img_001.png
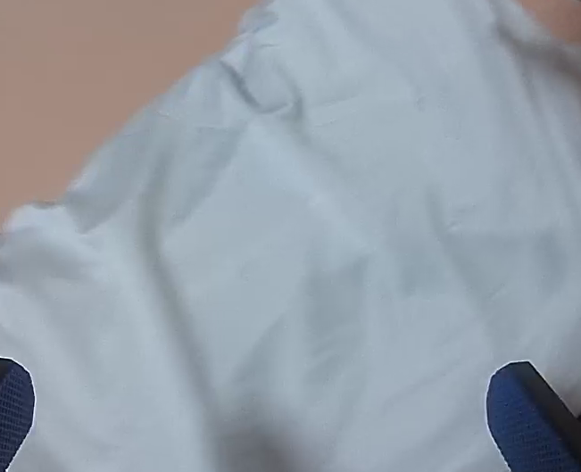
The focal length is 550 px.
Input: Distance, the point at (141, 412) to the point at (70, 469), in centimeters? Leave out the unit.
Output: 3.7
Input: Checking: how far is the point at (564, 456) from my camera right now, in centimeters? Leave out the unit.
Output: 8.5
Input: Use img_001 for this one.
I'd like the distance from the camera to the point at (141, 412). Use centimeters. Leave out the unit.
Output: 18.7
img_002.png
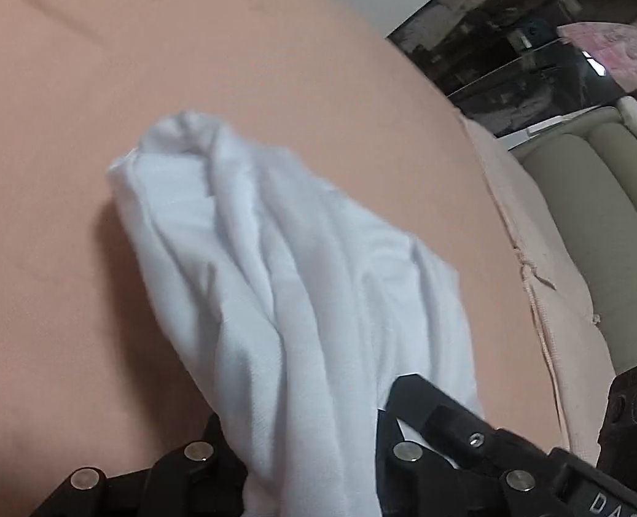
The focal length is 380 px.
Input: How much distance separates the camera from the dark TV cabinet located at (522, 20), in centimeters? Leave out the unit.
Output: 152.1
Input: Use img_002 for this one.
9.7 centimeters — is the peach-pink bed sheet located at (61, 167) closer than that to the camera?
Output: nope
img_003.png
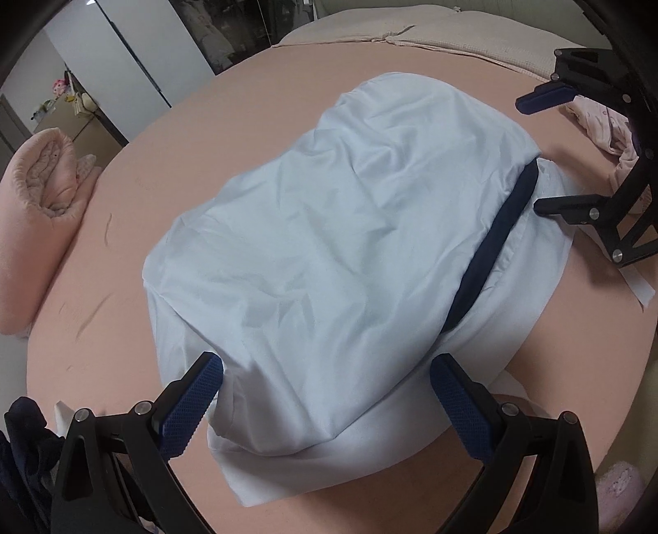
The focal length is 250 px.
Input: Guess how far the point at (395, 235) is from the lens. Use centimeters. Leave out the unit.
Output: 14.6
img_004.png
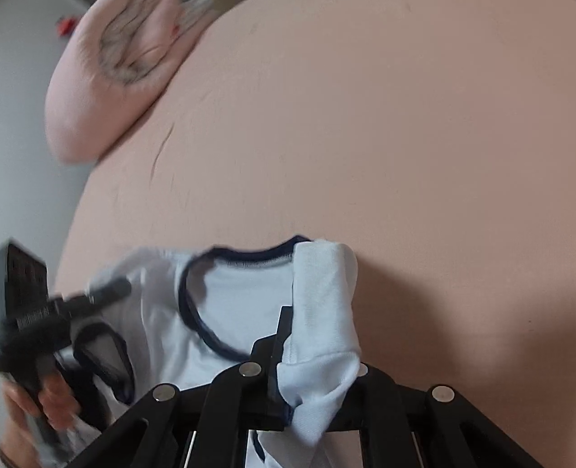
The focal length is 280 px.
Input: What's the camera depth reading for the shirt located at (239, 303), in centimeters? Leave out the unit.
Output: 24.3
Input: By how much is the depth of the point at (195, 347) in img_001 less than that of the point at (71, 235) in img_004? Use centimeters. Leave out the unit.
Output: 64.1
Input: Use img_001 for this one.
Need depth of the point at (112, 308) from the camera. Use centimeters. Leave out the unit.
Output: 21.0
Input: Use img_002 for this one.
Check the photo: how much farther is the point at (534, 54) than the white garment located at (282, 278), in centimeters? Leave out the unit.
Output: 156.9
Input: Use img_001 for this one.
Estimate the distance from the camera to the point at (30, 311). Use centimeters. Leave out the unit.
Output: 21.4
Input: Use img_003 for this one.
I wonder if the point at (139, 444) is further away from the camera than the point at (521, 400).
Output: nope
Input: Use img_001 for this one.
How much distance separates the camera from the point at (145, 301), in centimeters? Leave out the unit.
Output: 21.0
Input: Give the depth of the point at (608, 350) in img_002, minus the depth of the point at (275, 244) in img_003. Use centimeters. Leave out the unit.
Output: 57.3
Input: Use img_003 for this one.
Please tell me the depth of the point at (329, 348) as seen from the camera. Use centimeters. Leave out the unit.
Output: 12.9
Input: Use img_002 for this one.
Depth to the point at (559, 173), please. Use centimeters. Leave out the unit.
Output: 117.8
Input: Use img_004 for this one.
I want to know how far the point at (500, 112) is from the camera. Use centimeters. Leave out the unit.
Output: 16.9
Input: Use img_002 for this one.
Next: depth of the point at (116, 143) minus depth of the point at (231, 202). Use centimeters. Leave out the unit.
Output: 8.8
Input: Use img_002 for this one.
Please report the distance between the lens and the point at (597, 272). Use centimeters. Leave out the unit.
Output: 88.2
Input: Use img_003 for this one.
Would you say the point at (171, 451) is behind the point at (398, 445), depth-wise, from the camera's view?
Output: nope
